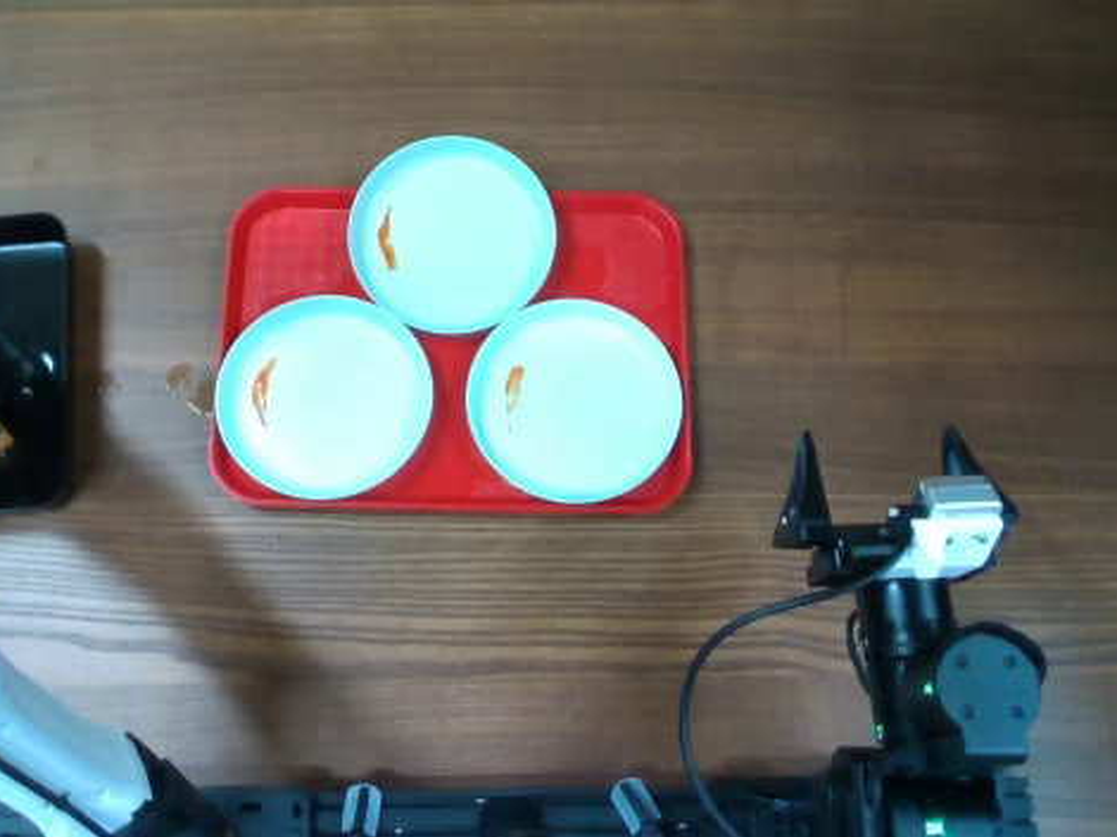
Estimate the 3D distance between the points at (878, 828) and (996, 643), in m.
0.134
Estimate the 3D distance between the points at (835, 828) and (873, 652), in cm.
12.6
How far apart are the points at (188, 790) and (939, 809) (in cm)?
47.5
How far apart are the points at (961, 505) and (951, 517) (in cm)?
1.0
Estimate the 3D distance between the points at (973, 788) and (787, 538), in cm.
18.1
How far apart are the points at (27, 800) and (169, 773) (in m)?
0.121
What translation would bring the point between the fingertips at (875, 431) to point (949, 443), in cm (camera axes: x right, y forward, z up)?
4.8, -0.7, -0.8
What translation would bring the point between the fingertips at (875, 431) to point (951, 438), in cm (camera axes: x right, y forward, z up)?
4.7, -1.1, -0.5
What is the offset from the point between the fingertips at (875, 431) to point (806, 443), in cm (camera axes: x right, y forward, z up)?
-5.2, -1.4, -0.8
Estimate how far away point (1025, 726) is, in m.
0.579
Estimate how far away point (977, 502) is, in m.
0.704
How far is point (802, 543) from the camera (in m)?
0.711
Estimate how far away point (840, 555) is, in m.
0.681
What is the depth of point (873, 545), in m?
0.681
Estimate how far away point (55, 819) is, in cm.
62.5
